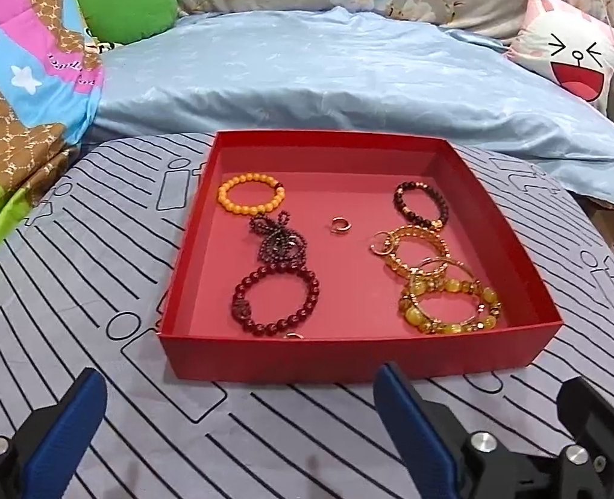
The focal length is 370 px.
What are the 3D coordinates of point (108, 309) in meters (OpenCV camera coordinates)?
(-0.145, 0.044, 0.241)

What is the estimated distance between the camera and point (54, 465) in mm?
58

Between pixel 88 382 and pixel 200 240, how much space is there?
0.623 feet

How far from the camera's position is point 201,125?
51.0 centimetres

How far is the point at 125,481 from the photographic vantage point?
0.507 feet

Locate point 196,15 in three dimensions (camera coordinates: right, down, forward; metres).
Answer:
(-0.333, -0.801, 1.034)

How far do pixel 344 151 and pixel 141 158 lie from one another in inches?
9.60

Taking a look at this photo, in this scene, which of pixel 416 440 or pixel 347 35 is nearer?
pixel 416 440

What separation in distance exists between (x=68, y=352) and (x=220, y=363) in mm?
118

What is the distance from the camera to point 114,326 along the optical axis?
0.755 ft

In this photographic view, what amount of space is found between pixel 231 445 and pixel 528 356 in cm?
19.6

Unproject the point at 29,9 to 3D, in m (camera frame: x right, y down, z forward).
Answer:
(-0.493, -0.477, 0.443)

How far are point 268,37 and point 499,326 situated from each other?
0.839 metres

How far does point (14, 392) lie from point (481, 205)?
39.1 centimetres

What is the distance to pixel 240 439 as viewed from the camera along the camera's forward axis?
0.183 metres

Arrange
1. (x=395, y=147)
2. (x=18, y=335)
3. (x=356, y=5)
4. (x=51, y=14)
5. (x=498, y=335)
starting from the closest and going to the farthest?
(x=498, y=335)
(x=18, y=335)
(x=395, y=147)
(x=51, y=14)
(x=356, y=5)

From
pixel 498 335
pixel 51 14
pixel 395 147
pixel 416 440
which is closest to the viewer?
pixel 416 440

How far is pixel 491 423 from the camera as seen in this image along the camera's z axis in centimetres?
19.4

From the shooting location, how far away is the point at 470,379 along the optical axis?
0.710 feet

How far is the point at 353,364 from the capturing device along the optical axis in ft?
0.638

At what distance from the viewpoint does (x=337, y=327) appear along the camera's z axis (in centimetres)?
24.3

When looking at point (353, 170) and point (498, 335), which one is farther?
point (353, 170)

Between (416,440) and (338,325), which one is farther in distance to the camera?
(338,325)
